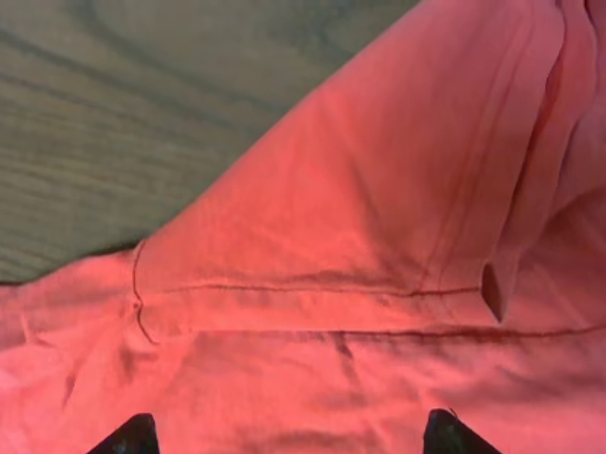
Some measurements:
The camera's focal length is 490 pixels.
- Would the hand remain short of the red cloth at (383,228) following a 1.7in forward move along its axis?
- Yes.
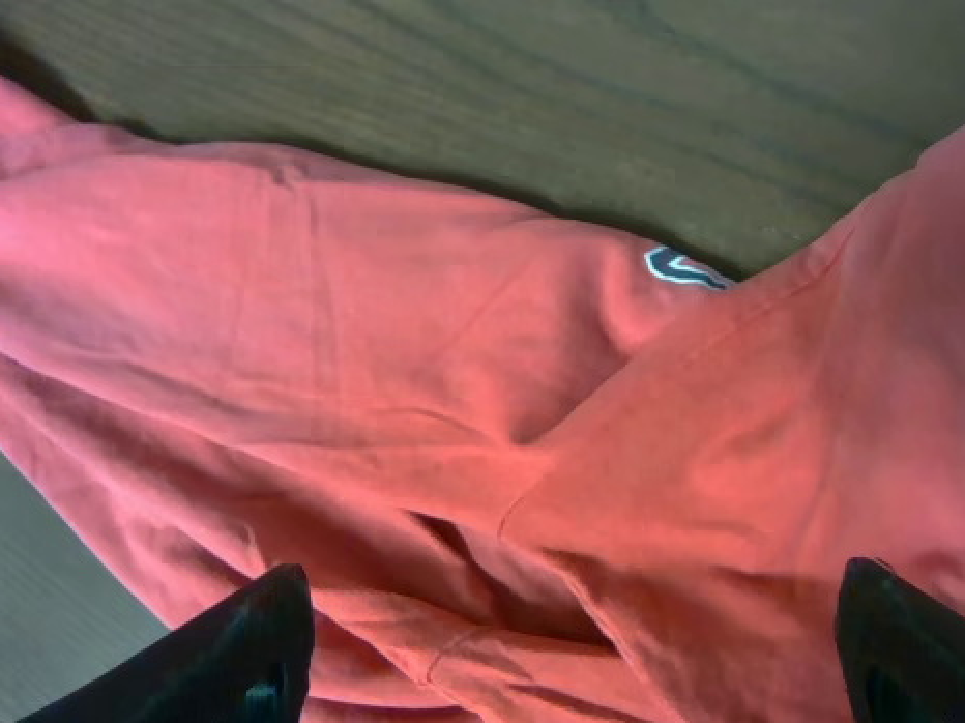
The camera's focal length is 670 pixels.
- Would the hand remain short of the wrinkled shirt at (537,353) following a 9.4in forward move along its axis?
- No.
